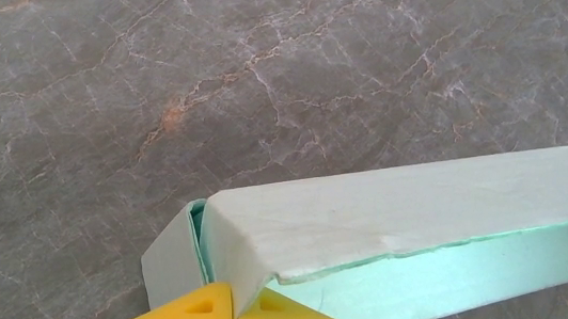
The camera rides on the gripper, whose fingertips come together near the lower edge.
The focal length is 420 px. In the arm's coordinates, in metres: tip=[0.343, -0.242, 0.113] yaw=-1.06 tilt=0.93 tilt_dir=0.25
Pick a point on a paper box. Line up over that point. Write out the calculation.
Paper box: pixel (387, 250)
Going straight down, the gripper lands at: (231, 307)
Gap right in the image ≈ 0.022 m
Gap up in the image ≈ 0.009 m
Image right, in the arm's axes = (cos(yaw), sin(yaw)) = (cos(-1.06), sin(-1.06)) = (0.489, -0.872)
Image up, in the arm's axes = (-sin(yaw), cos(yaw)) = (0.872, 0.489)
Move = gap right × image right + gap up × image up = 0.022 × (0.489, -0.872) + 0.009 × (0.872, 0.489) = (0.019, -0.015) m
Goal = tip + move = (0.343, -0.242) + (0.019, -0.015) = (0.362, -0.257) m
Distance to move = √(0.019² + (-0.015)²) = 0.024 m
Already lined up (within 0.02 m)? 0.024 ≥ 0.02, so no
